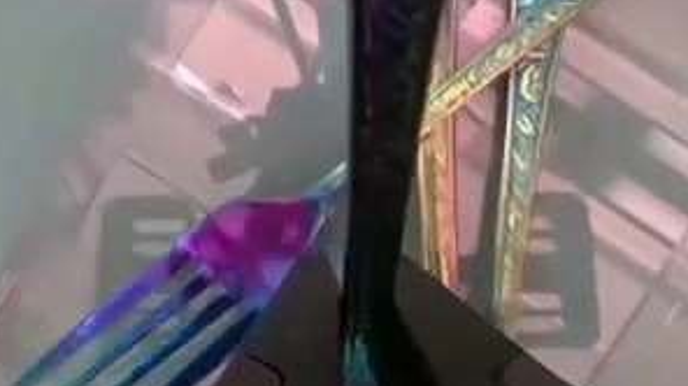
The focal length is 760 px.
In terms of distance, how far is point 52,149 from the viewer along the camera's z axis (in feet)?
0.508

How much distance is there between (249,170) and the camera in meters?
0.154

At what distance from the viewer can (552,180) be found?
15.6cm

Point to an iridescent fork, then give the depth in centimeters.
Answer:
[166,315], 15.4 centimeters

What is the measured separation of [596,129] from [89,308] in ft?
0.362

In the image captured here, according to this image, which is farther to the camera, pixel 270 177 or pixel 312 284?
pixel 270 177

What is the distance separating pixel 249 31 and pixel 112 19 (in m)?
0.029

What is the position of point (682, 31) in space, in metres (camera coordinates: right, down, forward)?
(0.067, -0.032, 0.155)

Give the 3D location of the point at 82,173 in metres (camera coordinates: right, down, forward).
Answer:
(-0.055, -0.004, 0.155)

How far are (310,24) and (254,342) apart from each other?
0.090 m

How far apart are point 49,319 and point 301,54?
77 millimetres

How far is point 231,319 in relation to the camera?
153 mm

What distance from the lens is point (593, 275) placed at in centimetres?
15.7

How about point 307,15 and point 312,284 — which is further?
point 307,15

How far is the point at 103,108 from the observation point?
15.5cm

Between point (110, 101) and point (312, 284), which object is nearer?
point (312, 284)

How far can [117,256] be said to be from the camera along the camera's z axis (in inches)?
6.10

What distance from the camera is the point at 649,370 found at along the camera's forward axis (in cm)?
15.8
